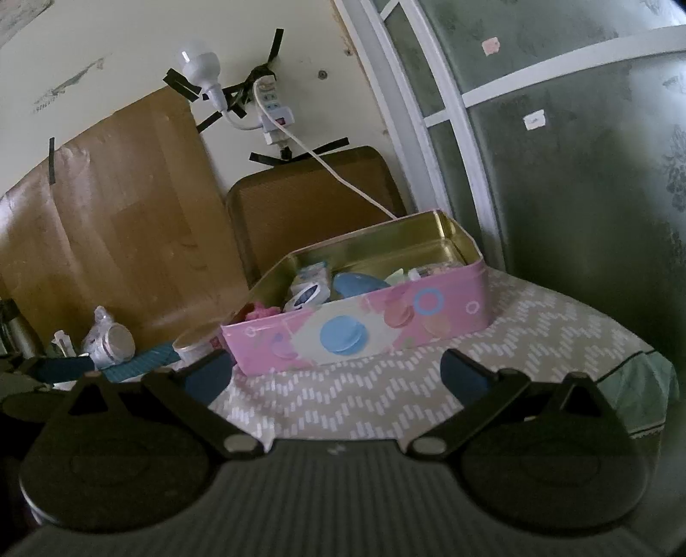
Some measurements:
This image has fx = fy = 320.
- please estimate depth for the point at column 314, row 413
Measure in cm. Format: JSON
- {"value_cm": 25.9}
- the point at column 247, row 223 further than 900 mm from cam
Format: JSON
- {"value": false}
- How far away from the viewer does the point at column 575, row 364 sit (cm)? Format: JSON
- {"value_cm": 19.3}
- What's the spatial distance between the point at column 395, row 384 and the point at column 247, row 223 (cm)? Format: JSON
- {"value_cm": 49.4}
